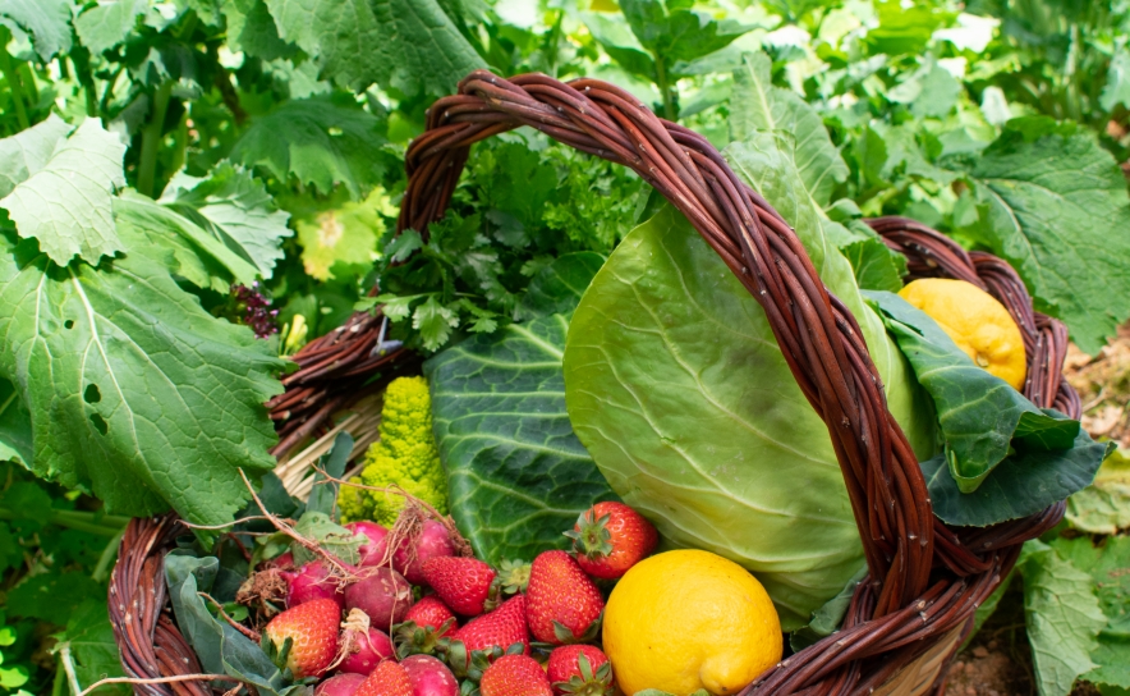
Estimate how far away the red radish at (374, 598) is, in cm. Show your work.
Opposite edges: (350, 583), (403, 619)
Actual size ≈ 3.0 cm
Apparent size = √((403 - 350)² + (619 - 583)²) = 64 px
Focal length ≈ 1940 px
Distance = focal length · actual size / apparent size = 1940 · 3.0 / 64 = 90.9 cm
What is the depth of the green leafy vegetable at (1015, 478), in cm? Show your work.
Opposite edges: (926, 479), (1111, 446)
Actual size ≈ 8.2 cm
Apparent size = √((1111 - 926)² + (479 - 446)²) = 188 px
Distance = focal length · actual size / apparent size = 1940 · 8.2 / 188 = 84.6 cm
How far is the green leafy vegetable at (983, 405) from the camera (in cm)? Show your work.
Opposite edges: (871, 289), (969, 494)
Actual size ≈ 9.9 cm
Apparent size = √((969 - 871)² + (494 - 289)²) = 227 px
Distance = focal length · actual size / apparent size = 1940 · 9.9 / 227 = 84.6 cm
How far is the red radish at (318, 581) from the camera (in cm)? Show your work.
Opposite edges: (287, 596), (343, 596)
Actual size ≈ 2.6 cm
Apparent size = 343 - 287 = 56 px
Distance = focal length · actual size / apparent size = 1940 · 2.6 / 56 = 90.1 cm
